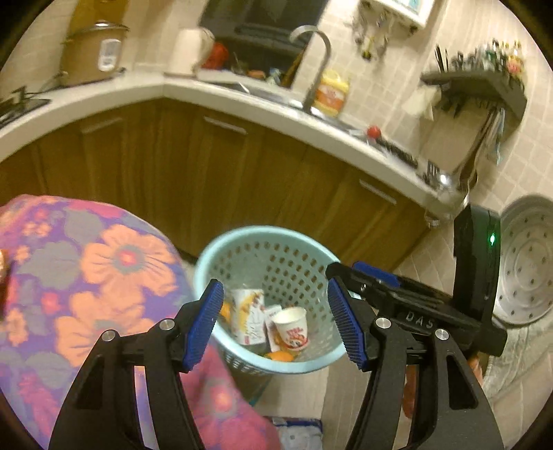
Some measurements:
The estimated depth of the point at (x=309, y=185) from the camera is 0.630 m.
Ranking the point at (x=399, y=305) and the point at (x=198, y=171) by depth, the farther comes out as the point at (x=198, y=171).
The point at (x=351, y=195) sits 0.617 m from the camera.
The point at (x=198, y=249) has a depth from the camera of 0.927 m.
